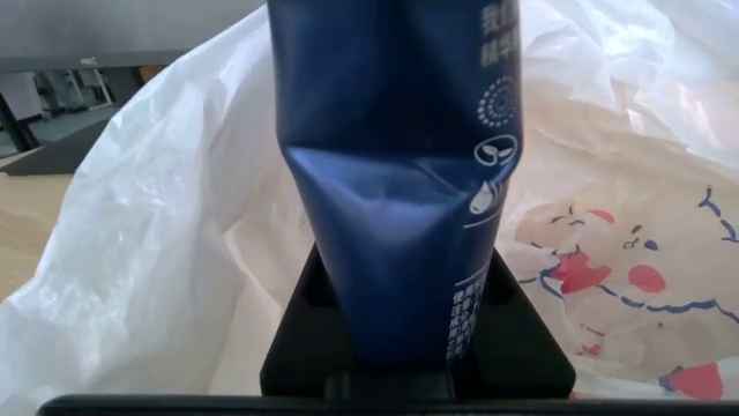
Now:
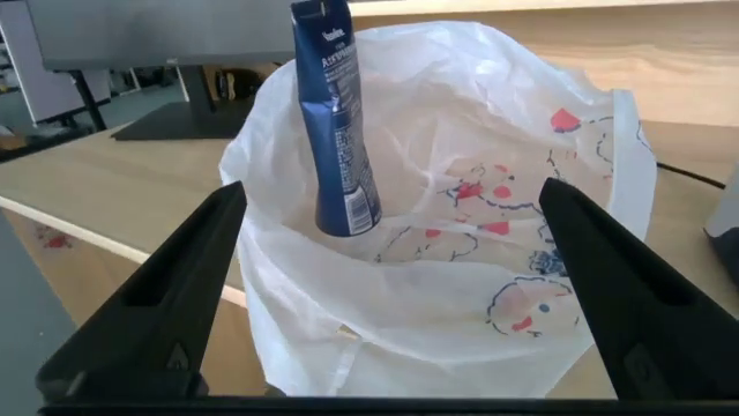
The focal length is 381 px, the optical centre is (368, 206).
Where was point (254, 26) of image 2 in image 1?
[202, 9]
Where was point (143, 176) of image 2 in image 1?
[24, 236]
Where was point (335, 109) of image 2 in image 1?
moved
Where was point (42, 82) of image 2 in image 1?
out of view
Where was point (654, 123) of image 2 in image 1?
out of view
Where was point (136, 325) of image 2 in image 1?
on the gripper
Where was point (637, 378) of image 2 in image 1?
on the gripper
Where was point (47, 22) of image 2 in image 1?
out of view
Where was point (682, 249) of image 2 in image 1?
out of view
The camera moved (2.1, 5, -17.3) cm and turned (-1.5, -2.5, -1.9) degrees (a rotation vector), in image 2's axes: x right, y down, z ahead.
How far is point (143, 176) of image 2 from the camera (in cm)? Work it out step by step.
In image 1: (24, 236)
Lens distortion: small
Without the rotation = (24, 236) rotated by (1.5, 2.5, 1.9) degrees = (53, 214)
Disparity in x = 53 − 143 = -90 px
Pixels from centre = 53 − 368 = -315 px
Depth = (focal length × move right − pixels from centre × move ahead) / disparity = (381 × 2.1 − (-315) × (-17.3)) / (-90) = (800.1 − 5449.5) / (-90) = -4649.4 / (-90) = 51.7 cm
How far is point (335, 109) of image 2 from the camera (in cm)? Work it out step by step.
In image 1: it moved, so can't triangulate
Estimated depth ≈ 21.3 cm
